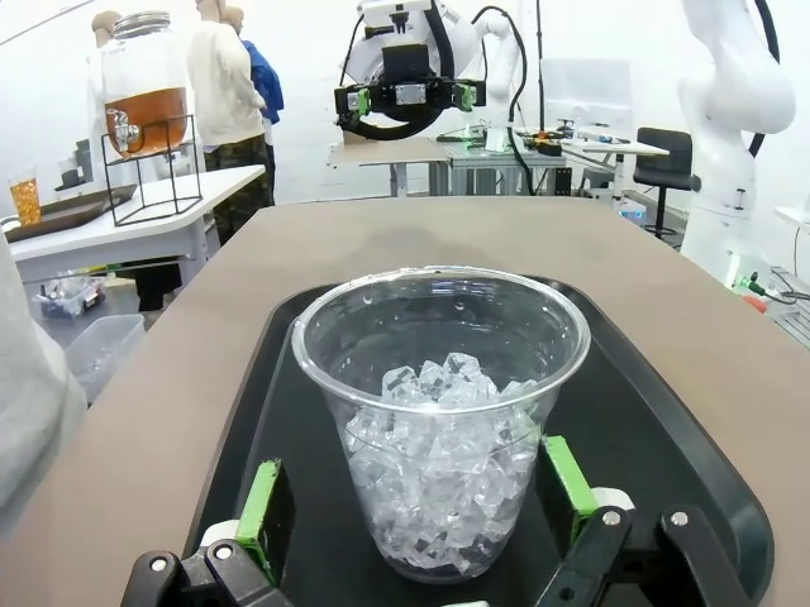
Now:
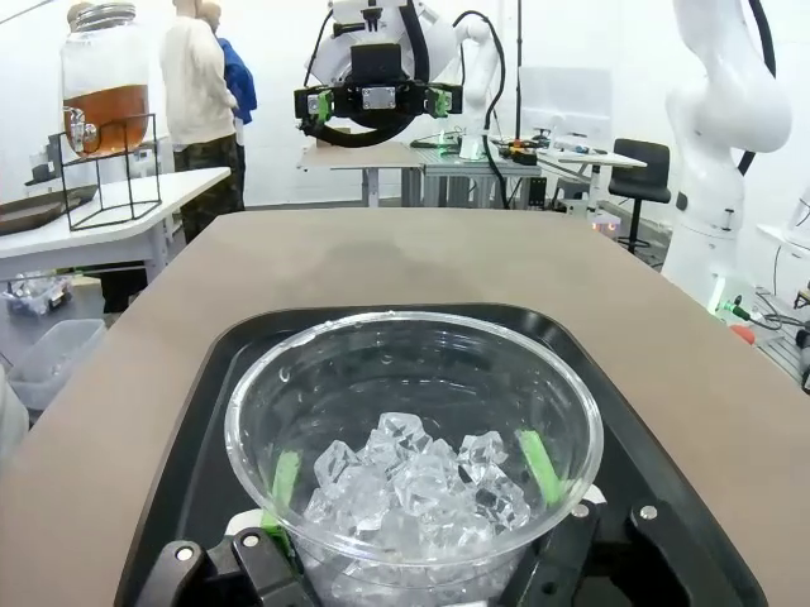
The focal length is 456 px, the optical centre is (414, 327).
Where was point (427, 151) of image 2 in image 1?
[453, 144]
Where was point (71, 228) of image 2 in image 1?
[116, 223]
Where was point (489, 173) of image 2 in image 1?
[515, 165]
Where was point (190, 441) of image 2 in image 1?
[258, 390]
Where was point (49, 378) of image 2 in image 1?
[91, 373]
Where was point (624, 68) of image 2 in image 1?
[644, 57]
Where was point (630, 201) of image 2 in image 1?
[655, 189]
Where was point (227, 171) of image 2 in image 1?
[262, 168]
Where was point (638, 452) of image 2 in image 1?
[651, 393]
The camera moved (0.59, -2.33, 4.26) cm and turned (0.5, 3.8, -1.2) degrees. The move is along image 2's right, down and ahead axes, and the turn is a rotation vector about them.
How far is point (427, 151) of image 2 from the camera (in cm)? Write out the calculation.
In image 1: (453, 144)
Lens distortion: too large to triangulate
Estimated depth ≈ 255.2 cm
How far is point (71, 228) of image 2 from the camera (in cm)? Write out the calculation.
In image 1: (116, 223)
Lens distortion: too large to triangulate
Estimated depth ≈ 60.3 cm
